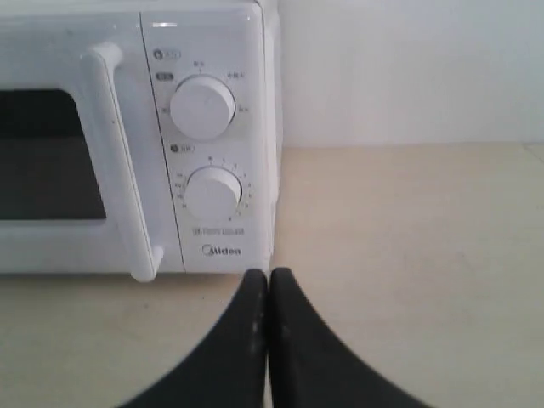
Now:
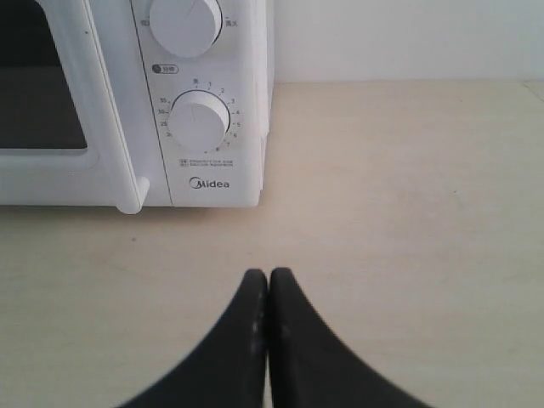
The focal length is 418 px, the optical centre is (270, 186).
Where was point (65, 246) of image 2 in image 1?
[80, 313]
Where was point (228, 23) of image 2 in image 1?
[240, 109]
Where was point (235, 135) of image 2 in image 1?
[246, 206]
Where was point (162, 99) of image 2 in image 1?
[179, 175]
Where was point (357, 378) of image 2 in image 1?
on the gripper
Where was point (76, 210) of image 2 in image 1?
[91, 276]
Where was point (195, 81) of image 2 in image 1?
[210, 158]
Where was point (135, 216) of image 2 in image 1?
[148, 284]
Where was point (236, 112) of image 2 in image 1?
[248, 185]
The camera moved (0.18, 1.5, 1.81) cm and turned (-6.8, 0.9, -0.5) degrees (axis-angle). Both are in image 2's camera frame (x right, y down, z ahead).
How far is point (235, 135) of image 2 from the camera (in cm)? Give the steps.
Same point in image 1: (246, 206)
Lens distortion: small
With the camera's turn undone = (246, 206) rotated by (6.8, -0.9, 0.5) degrees = (239, 156)
Parallax in y = 156 - 135 = 21 px
Pixels from centre = 156 - 186 = -30 px
Depth = (focal length × move down - pixels from centre × move ahead) / parallax = (418 × 1.5 - (-30) × 1.81) / 21 = (627 - (-54.3)) / 21 = 681.3 / 21 = 32.4 cm
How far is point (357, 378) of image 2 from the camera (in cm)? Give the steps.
Same point in image 1: it moves with the camera, so can't triangulate
Depth by eye ≈ 6.7 cm
